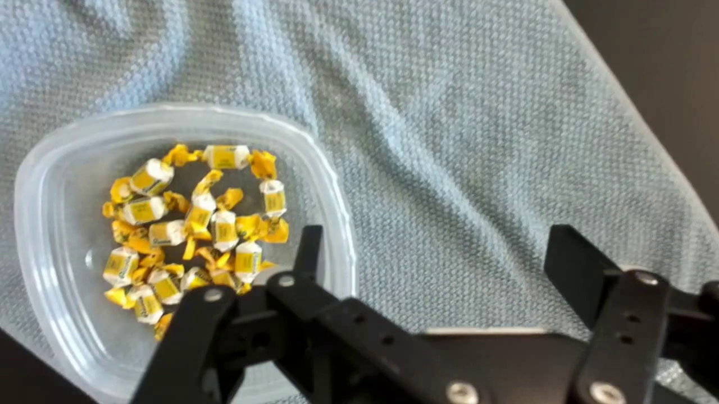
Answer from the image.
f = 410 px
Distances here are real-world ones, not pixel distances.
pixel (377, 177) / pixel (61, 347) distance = 203mm
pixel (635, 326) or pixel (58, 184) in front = Pixel (635, 326)
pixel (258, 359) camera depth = 115mm
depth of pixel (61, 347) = 233mm
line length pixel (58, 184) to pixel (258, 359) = 189mm
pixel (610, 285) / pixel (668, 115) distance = 173mm
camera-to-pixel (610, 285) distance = 124mm
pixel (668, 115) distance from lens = 240mm
